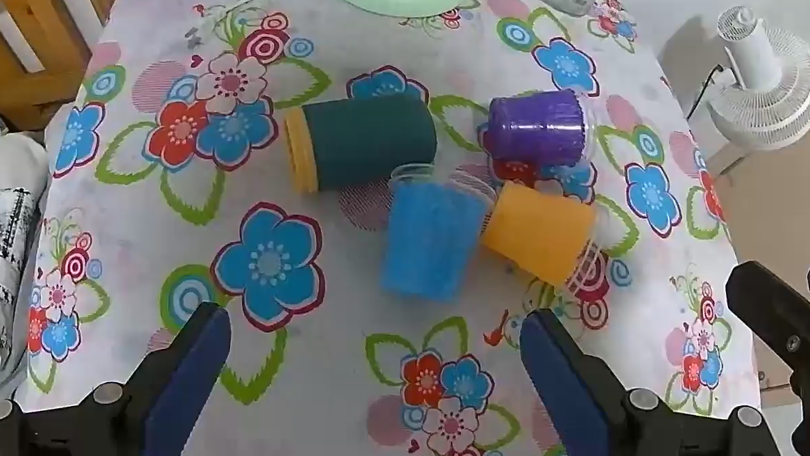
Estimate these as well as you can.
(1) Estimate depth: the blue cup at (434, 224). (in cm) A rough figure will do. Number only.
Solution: 27
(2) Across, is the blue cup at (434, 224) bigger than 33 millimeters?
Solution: Yes
